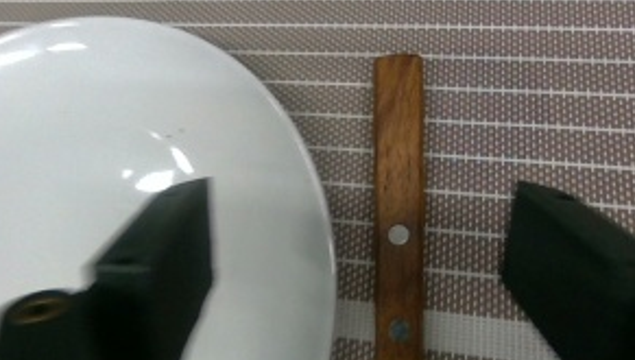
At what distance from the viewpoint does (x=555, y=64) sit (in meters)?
0.161

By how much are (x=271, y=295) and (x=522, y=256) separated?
0.073 m

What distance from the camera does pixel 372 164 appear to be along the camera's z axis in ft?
0.522

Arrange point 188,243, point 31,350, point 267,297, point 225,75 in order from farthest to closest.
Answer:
point 225,75, point 267,297, point 188,243, point 31,350

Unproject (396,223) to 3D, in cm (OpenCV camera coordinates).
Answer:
(2.3, 1.3, 14.1)

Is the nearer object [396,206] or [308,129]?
[396,206]

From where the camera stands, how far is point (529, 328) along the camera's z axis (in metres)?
0.135

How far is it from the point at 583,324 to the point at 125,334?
70 millimetres

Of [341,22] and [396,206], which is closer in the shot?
[396,206]

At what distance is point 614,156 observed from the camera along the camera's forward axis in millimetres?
148

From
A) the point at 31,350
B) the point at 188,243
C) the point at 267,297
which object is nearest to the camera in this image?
the point at 31,350

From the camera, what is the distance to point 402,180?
5.69 inches

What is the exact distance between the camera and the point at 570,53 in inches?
6.37

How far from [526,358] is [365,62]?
11.0cm

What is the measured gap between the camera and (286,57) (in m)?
0.179

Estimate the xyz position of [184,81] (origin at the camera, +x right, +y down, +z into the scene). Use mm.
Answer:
(-47, -35, 169)

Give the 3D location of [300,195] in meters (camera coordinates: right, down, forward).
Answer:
(-0.005, 0.005, 0.143)

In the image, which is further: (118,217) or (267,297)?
(118,217)

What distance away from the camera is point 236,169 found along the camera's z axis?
157 mm

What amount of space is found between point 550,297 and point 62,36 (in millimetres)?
183

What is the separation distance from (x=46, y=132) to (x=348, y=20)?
0.401ft

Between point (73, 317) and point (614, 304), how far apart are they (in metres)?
0.075

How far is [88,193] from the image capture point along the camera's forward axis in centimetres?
16.8
